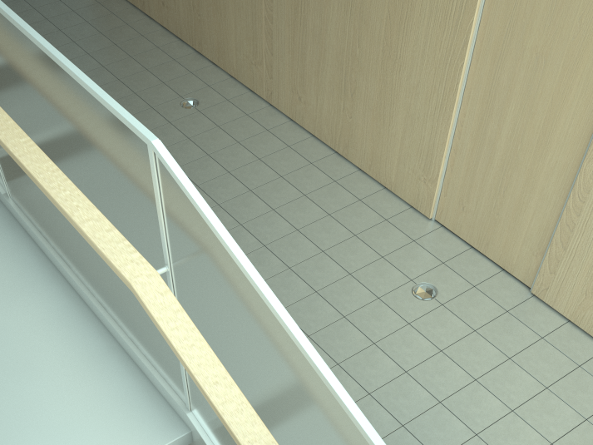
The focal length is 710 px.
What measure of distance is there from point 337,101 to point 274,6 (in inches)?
38.9

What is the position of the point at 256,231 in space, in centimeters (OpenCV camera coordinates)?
(-32, 8, 585)

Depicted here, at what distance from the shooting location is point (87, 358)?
8.68 feet

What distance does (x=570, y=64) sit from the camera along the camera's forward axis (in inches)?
184

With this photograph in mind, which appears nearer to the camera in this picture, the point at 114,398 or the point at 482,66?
the point at 114,398

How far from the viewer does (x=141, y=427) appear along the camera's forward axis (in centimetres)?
239

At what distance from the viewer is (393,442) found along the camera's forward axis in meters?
4.24

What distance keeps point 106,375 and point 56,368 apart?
0.20 m

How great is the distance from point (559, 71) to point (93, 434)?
3613mm

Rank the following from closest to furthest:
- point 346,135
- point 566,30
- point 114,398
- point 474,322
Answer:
1. point 114,398
2. point 566,30
3. point 474,322
4. point 346,135

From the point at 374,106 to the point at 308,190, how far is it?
80 centimetres

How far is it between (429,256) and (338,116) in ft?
5.16

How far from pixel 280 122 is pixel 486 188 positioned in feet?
7.64

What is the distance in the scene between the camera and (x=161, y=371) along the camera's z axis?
2466mm

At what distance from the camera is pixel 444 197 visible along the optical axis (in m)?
5.83

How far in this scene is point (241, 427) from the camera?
64.2 inches

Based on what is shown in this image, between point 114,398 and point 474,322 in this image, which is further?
point 474,322

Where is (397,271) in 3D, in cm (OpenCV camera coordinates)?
(76, 37, 551)

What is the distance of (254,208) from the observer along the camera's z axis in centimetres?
609

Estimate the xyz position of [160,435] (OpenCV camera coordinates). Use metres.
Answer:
(-0.47, 0.71, 2.36)

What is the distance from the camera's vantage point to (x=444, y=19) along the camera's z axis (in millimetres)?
5306

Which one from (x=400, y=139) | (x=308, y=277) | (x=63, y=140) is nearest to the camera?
(x=63, y=140)

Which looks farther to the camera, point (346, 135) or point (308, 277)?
point (346, 135)
